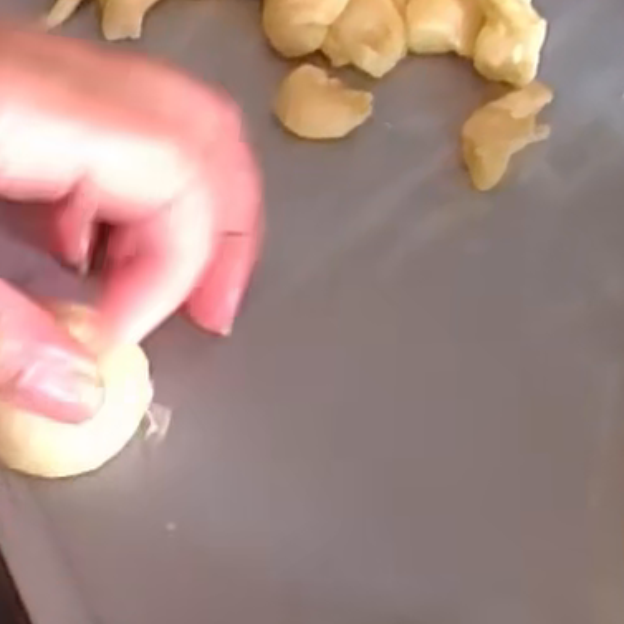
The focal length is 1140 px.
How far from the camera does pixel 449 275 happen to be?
0.976 feet

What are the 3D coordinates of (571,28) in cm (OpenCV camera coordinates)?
(7.5, -8.2, 33.3)

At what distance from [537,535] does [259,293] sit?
0.292 feet

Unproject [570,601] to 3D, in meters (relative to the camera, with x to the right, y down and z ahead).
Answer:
(0.058, 0.066, 0.262)

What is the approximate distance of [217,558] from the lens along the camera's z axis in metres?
0.261

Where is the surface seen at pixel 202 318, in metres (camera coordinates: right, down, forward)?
(-0.026, 0.002, 0.273)

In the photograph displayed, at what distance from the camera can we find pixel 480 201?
30.6cm

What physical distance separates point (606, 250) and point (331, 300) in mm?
74

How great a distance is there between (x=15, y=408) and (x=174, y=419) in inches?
1.59

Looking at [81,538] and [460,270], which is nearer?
[81,538]

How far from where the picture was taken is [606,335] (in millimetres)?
293

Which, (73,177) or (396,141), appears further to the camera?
(396,141)

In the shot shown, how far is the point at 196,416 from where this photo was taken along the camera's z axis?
275 millimetres

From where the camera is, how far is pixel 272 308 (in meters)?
0.287

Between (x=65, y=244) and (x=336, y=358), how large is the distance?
7.3 centimetres

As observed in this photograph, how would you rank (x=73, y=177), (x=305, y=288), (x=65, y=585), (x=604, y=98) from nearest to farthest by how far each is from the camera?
(x=73, y=177) → (x=65, y=585) → (x=305, y=288) → (x=604, y=98)

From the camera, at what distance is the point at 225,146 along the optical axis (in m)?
0.260

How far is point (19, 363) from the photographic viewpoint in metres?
0.239

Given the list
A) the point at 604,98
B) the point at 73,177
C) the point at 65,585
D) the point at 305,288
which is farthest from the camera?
the point at 604,98

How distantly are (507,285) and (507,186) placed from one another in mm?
28

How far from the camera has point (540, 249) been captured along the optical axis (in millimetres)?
302

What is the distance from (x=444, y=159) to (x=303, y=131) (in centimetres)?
3.9

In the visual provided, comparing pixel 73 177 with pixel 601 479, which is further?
pixel 601 479
